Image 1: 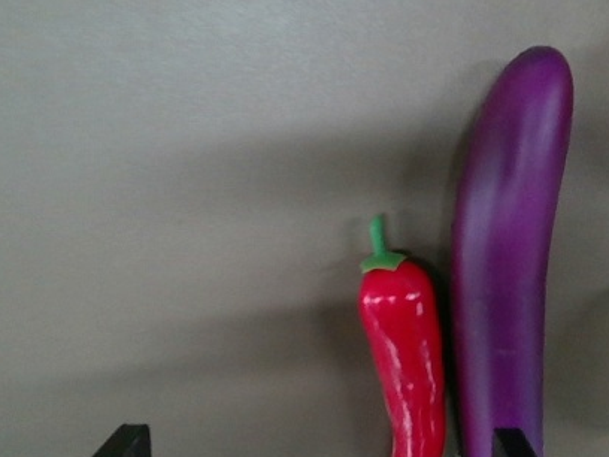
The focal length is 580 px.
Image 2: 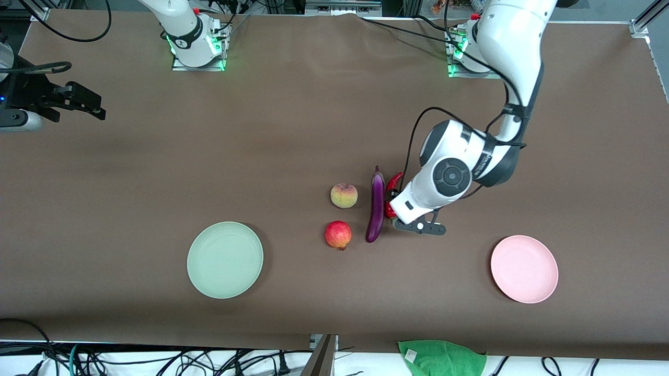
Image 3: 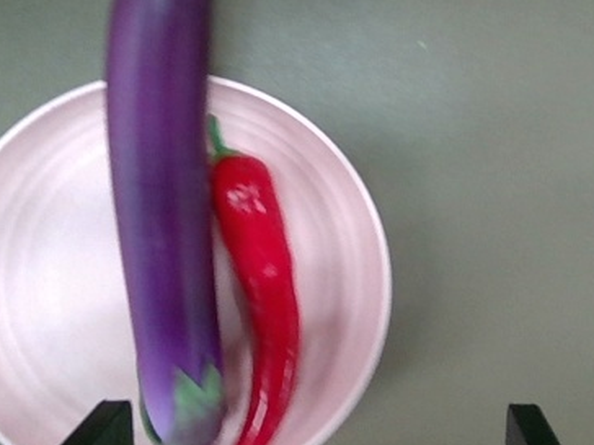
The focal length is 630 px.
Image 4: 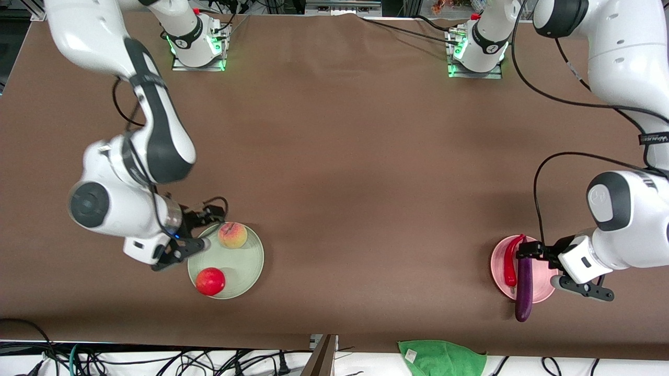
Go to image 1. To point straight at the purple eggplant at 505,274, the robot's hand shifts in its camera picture up.
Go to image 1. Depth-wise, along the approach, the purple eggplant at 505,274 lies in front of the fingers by 63 mm.
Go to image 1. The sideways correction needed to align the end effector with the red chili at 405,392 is 30 mm to the right.
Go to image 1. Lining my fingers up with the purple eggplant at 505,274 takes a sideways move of 66 mm to the right.
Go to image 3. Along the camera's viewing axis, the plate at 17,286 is 286 mm out.
